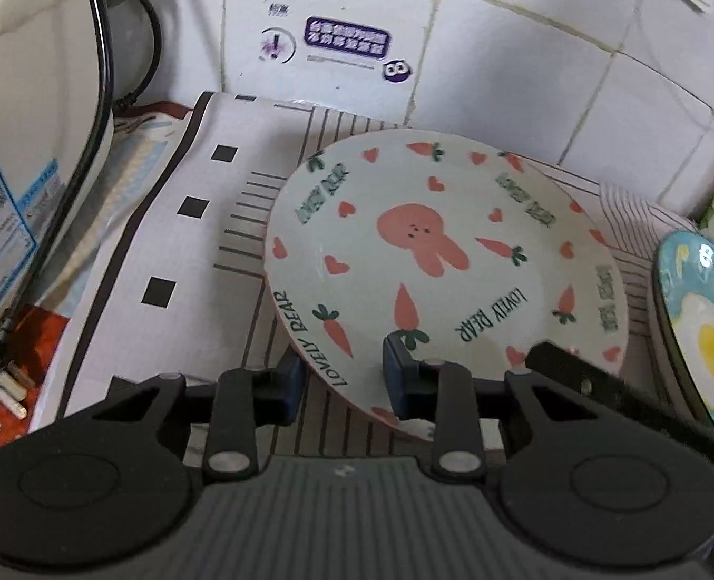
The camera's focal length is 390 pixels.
Q: Which one is more distant from the lens: the point at (x=88, y=261) or the point at (x=590, y=72)?
A: The more distant is the point at (x=590, y=72).
Q: Find a striped mat. Give the pixel, then the depth in m. If something is missing from the image, reply "missing".
A: (x=169, y=269), 0.188 meters
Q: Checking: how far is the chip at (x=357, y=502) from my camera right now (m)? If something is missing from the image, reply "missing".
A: missing
Q: What distance is the point at (x=222, y=22) from the camera at (m)?
A: Roughly 0.232 meters from the viewpoint.
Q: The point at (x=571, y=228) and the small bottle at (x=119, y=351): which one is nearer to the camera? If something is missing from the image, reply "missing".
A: missing
